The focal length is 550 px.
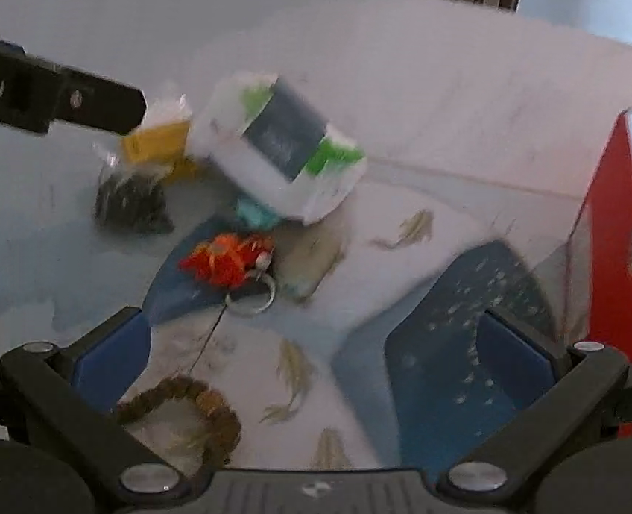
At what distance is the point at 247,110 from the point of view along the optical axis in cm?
34.0

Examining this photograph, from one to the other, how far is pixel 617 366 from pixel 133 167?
0.33m

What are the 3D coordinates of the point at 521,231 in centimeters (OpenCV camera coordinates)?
(14.1, -1.5, 36.6)

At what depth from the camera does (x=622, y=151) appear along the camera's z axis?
0.882 ft

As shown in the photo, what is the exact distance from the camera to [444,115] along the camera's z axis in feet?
1.47

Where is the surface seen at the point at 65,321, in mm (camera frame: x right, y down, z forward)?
(-153, 43, 317)

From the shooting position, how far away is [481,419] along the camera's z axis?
0.925ft

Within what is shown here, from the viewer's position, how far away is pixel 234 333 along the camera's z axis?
1.039 feet

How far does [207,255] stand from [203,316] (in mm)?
39

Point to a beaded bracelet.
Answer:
[186, 410]

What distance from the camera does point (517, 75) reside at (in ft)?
1.60

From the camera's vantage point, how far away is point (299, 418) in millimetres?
285

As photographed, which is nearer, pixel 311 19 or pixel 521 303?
pixel 521 303

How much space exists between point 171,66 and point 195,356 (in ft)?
1.01

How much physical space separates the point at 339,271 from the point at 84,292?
0.16 meters

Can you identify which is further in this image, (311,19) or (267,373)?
(311,19)

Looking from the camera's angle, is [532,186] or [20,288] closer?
[20,288]

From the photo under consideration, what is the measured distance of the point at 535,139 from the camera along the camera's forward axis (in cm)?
43.1
